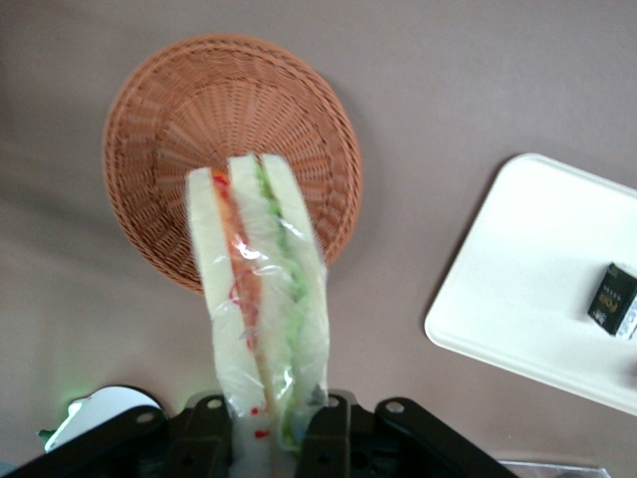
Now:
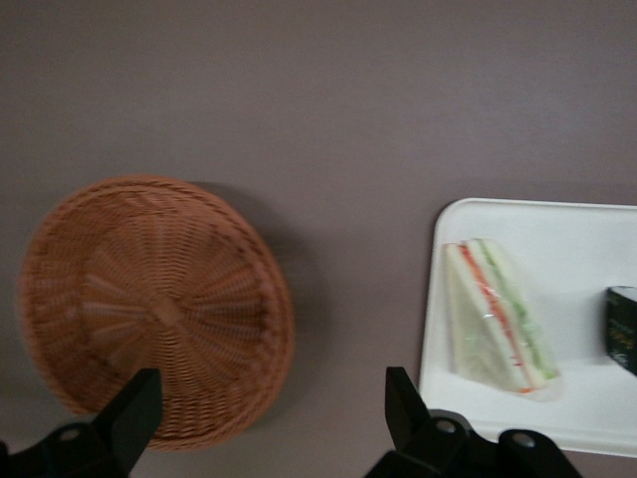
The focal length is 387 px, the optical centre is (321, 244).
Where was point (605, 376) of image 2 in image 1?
[577, 330]
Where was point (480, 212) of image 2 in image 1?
[539, 170]
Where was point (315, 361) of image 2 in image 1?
[352, 258]
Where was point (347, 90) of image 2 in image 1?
[471, 20]
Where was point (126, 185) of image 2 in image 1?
[246, 46]
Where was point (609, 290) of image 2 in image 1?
[612, 264]
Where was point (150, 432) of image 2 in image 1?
on the gripper
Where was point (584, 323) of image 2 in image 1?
[581, 285]
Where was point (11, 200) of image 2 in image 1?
[107, 24]
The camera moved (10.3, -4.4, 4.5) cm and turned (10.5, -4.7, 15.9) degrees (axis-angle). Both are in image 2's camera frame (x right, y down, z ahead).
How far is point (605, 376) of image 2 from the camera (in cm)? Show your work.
Match in image 1: (577, 330)
Lens distortion: small
Corrected for the turn = (577, 330) rotated by (-10.5, 4.7, -15.9) degrees = (664, 327)
Disparity in x = 664 - 605 = 59 px
Pixels from centre = 664 - 321 = 343 px
Depth = (focal length * move right - pixels from centre * move ahead) / disparity = (387 * 10.3 - 343 * 4.5) / 59 = (3986.1 - 1543.5) / 59 = 2442.6 / 59 = 41.4 cm
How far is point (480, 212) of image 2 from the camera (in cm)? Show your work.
Match in image 1: (539, 170)
Lens distortion: small
Corrected for the turn = (539, 170) rotated by (-10.5, 4.7, -15.9) degrees = (555, 177)
Disparity in x = 555 - 480 = 75 px
Pixels from centre = 555 - 321 = 234 px
Depth = (focal length * move right - pixels from centre * move ahead) / disparity = (387 * 10.3 - 234 * 4.5) / 75 = (3986.1 - 1053) / 75 = 2933.1 / 75 = 39.1 cm
